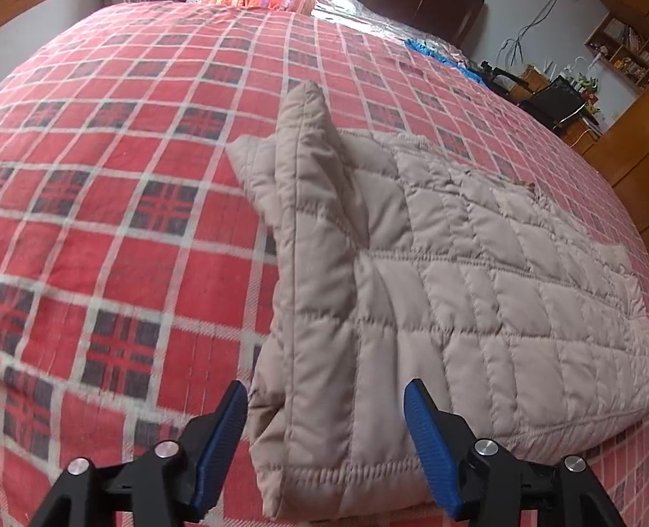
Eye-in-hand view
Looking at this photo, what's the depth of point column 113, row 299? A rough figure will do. Roughly 6 inches.
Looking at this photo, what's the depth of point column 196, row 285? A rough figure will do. Roughly 7 inches.
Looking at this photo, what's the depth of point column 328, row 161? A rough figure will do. Roughly 7 inches.
